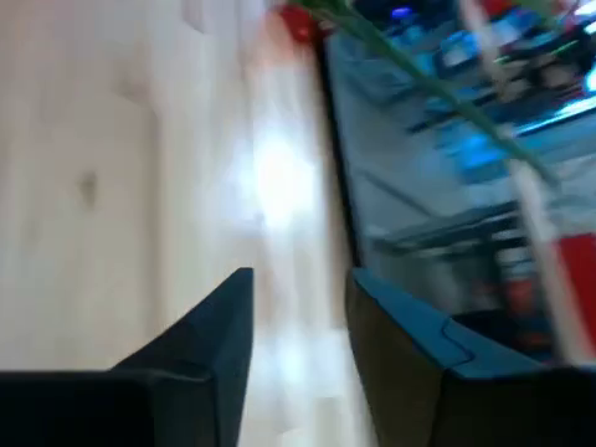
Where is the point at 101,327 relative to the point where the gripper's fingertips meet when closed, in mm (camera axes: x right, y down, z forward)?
(-105, 36, 92)

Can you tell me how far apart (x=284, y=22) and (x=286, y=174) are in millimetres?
202

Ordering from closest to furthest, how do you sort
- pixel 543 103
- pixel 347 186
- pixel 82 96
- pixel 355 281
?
pixel 355 281 → pixel 82 96 → pixel 347 186 → pixel 543 103

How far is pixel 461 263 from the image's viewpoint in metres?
2.941

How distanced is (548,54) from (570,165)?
1.664 m

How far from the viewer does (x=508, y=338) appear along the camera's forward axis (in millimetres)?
2040

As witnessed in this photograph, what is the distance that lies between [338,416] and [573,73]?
389.0cm

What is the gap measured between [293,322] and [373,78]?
2.894 metres

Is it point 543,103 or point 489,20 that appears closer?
point 489,20

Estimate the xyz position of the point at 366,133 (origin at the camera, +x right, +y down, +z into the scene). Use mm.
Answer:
(473, -627, 2843)

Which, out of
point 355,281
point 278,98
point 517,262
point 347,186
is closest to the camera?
point 355,281

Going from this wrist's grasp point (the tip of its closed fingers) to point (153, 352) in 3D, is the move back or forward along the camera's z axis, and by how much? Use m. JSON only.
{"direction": "back", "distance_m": 0.048}

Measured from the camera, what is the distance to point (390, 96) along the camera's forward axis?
3213 mm

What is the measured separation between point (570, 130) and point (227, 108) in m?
5.090

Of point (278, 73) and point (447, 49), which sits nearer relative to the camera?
point (278, 73)

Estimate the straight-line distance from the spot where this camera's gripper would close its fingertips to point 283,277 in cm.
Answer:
22.6

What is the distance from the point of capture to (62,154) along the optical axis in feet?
0.683

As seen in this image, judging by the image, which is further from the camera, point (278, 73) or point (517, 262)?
point (517, 262)

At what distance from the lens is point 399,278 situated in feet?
8.449

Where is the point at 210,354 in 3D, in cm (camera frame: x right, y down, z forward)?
(-1.4, 2.0, 6.2)

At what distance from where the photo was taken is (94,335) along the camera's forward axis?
198 millimetres

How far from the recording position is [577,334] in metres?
1.848

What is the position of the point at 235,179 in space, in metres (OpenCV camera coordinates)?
(-0.050, -0.035, 0.317)

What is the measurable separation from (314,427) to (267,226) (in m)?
0.162

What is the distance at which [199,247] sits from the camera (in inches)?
10.59

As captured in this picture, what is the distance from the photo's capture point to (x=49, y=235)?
0.192 meters

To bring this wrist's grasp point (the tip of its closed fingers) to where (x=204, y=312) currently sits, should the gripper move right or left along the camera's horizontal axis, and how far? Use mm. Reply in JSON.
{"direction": "left", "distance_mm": 21}
